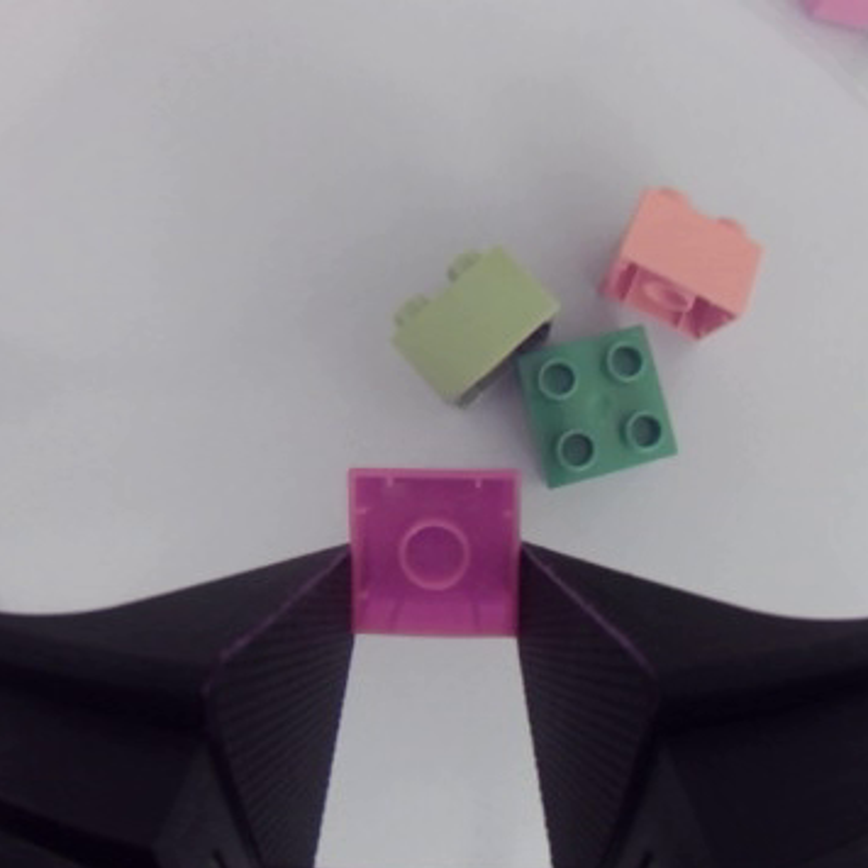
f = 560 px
If someone behind the camera can't find the salmon brick at (683, 259), should I say check to the right or left of the light olive brick at (474, 318)?
right
To drag the light olive brick at (474, 318) away from the salmon brick at (683, 259), should I pull it rightward in the picture?
no
Where would you grab the green square brick at (593, 405), its right or left side, to pull it in toward the middle of the image?
left
If the picture stays fixed, which way must the frame move to put the green square brick at (593, 405) in the centre, right or left?
right
